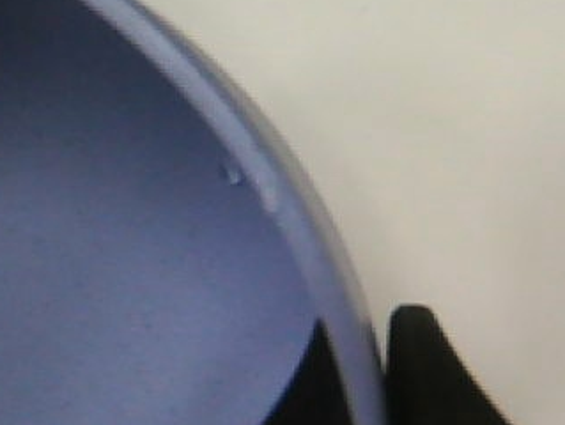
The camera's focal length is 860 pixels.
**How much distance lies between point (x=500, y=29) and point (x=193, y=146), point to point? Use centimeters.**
21 centimeters

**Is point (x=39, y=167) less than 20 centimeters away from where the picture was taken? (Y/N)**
Y

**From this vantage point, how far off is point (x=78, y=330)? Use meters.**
0.15 meters

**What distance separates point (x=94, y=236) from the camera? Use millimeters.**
148 millimeters

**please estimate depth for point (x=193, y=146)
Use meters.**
0.14 meters

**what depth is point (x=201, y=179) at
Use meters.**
0.14 meters

